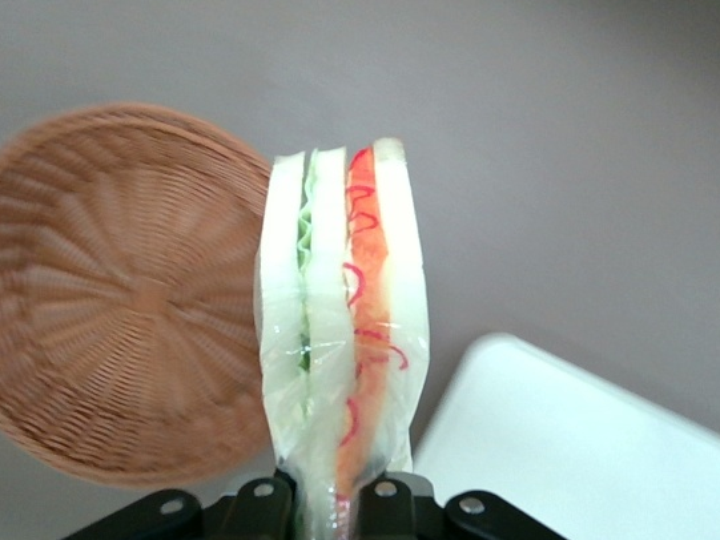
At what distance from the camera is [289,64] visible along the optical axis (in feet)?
1.412

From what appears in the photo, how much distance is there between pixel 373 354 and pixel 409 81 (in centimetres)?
34.4

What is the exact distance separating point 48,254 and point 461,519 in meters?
0.436

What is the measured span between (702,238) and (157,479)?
497 millimetres

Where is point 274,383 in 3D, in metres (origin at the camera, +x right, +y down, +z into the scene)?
(-0.023, 0.031, 0.142)

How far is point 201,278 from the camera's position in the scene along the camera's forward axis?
433 mm

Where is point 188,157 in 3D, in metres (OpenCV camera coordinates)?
(-0.134, -0.087, 0.409)

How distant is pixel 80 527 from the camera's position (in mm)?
463

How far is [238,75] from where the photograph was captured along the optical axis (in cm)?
43.1

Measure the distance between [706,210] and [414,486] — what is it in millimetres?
436

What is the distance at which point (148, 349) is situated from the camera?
17.21 inches

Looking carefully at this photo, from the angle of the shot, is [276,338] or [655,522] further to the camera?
[655,522]

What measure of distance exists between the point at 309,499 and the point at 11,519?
0.478 meters

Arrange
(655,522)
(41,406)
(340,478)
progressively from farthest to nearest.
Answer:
(655,522)
(41,406)
(340,478)

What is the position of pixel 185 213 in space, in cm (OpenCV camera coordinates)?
(-14.2, -4.6, 42.9)

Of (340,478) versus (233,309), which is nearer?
(340,478)

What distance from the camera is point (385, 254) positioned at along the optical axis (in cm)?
15.1

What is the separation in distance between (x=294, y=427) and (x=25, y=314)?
15.56 inches

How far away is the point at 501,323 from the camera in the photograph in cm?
44.6

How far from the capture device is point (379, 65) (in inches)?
16.92

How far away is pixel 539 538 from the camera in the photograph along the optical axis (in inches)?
3.77

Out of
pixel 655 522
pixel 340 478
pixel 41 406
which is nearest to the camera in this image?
pixel 340 478

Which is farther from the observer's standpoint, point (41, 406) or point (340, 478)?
point (41, 406)
